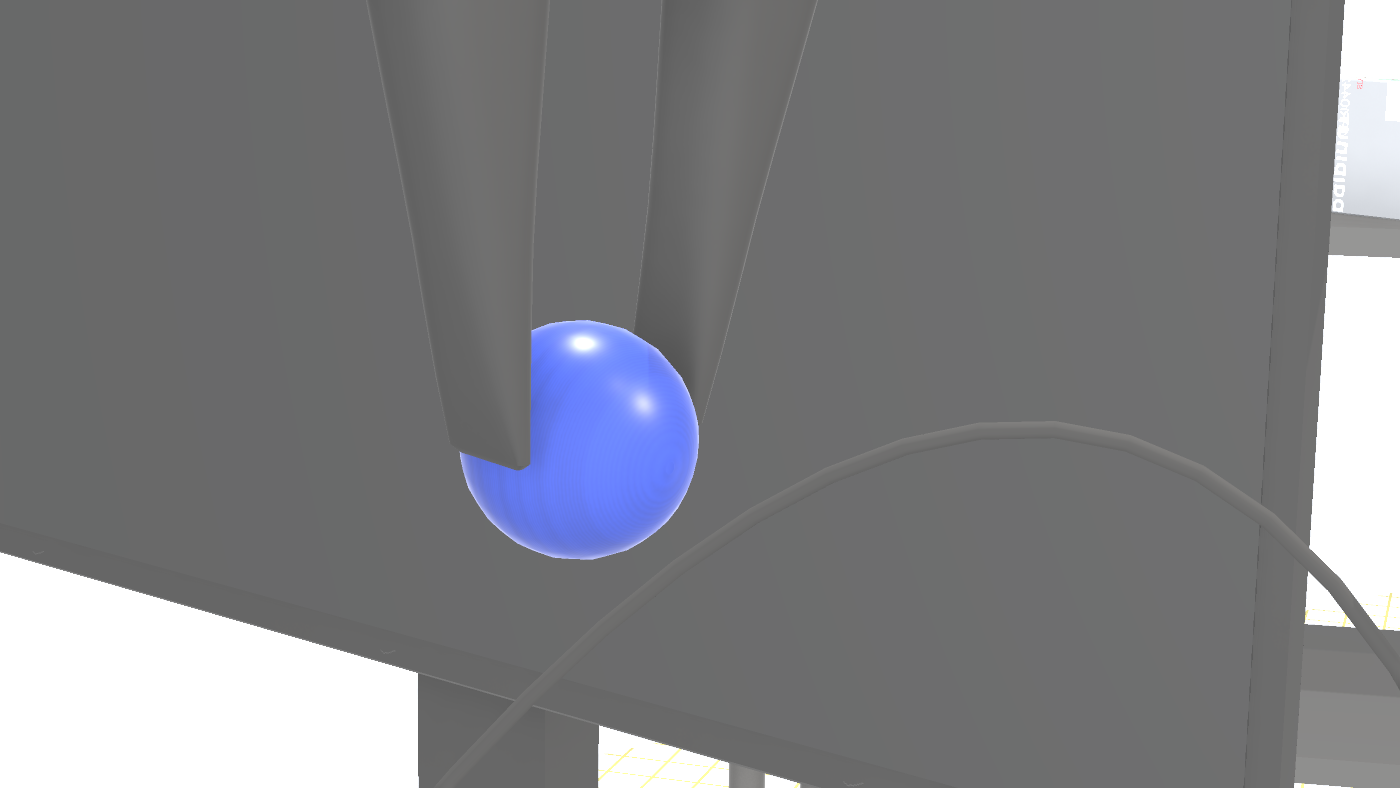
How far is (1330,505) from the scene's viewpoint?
11.978 ft

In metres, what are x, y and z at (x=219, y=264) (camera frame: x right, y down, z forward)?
(-0.156, -0.042, 0.802)

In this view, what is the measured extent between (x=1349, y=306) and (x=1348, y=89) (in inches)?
93.95

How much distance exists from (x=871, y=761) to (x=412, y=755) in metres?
2.249

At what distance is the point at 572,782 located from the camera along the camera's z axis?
76.7cm

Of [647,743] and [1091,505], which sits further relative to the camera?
[647,743]

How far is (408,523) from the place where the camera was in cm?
76.3

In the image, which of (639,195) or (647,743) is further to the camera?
(647,743)

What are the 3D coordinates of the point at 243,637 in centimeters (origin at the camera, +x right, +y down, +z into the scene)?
(-50.2, 26.8, 271.1)

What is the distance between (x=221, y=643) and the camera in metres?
2.698

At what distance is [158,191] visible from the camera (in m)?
0.817

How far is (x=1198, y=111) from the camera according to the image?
57.4 centimetres

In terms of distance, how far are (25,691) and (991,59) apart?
216.0 cm

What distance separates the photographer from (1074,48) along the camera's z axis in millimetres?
592

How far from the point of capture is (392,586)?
0.772m

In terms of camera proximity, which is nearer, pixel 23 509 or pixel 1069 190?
pixel 1069 190

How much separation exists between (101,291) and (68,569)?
0.106 metres
